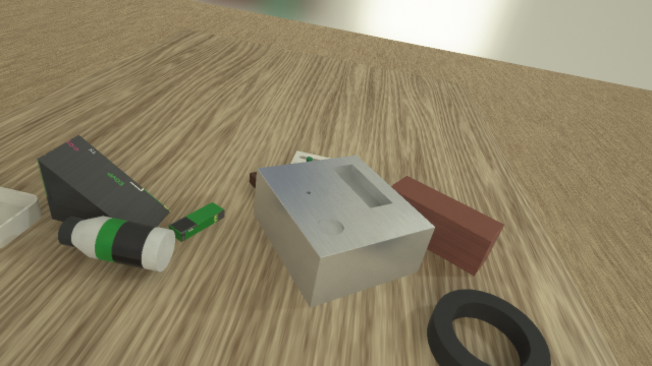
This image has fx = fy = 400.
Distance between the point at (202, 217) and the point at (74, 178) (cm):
14
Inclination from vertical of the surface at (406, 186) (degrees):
90
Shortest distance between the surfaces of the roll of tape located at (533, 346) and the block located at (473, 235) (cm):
5
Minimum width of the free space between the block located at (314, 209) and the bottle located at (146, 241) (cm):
11
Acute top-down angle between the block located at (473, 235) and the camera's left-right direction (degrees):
39
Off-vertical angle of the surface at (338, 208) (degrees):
90
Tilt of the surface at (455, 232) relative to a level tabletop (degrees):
90
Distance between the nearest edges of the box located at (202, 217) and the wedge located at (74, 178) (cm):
2
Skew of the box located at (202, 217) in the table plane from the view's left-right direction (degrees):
56
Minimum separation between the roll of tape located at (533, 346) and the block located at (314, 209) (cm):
5
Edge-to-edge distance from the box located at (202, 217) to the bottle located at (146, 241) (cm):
2
